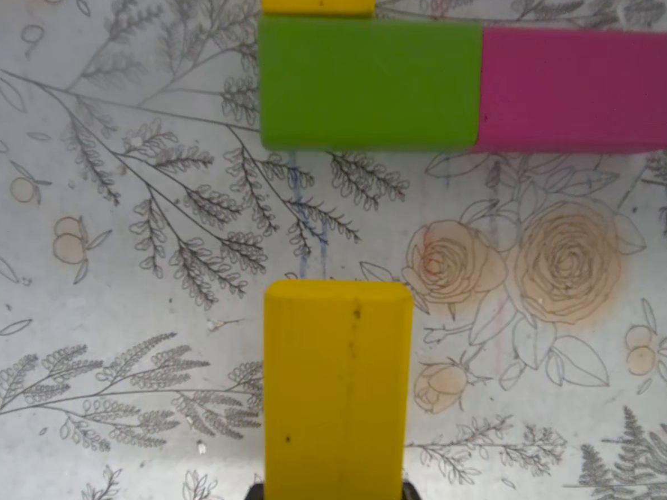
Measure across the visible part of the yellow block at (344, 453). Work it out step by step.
Physical size ≈ 2.8 cm
Endpoints: (266, 453), (402, 454)
Apparent size = √((402 - 266)² + (454 - 453)²) = 136 px
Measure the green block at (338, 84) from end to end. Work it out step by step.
Physical size ≈ 6.0 cm
Endpoints: (259, 82), (480, 89)
Apparent size = √((480 - 259)² + (89 - 82)²) = 221 px
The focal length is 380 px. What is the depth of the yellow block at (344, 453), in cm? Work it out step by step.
Distance from the camera = focal length · physical size / apparent size = 380 · 2.8 / 136 = 7.8 cm
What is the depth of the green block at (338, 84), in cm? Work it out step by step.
Distance from the camera = focal length · physical size / apparent size = 380 · 6.0 / 221 = 10.3 cm
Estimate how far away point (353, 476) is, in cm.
7.8
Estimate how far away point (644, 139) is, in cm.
10.8
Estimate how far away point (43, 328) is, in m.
0.120
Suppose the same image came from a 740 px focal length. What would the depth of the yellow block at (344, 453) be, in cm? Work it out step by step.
Distance from the camera = focal length · physical size / apparent size = 740 · 2.8 / 136 = 15.2 cm
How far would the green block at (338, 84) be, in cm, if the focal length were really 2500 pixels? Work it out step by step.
Distance from the camera = focal length · physical size / apparent size = 2500 · 6.0 / 221 = 67.9 cm
